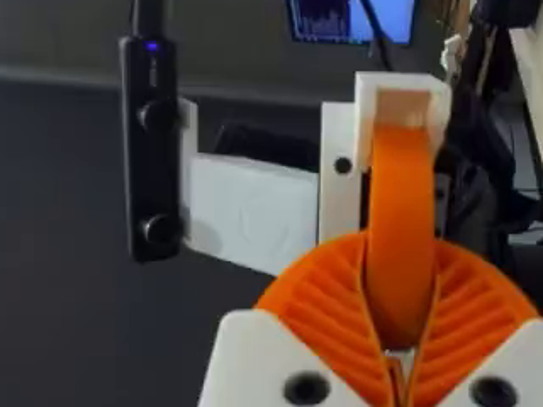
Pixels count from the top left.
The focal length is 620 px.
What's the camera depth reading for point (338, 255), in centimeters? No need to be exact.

16 centimetres

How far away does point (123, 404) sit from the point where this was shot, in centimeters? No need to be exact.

228 centimetres

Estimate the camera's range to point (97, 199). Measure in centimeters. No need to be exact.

317 centimetres

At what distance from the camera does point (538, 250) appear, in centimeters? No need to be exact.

41 centimetres

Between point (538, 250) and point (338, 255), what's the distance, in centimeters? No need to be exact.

31 centimetres

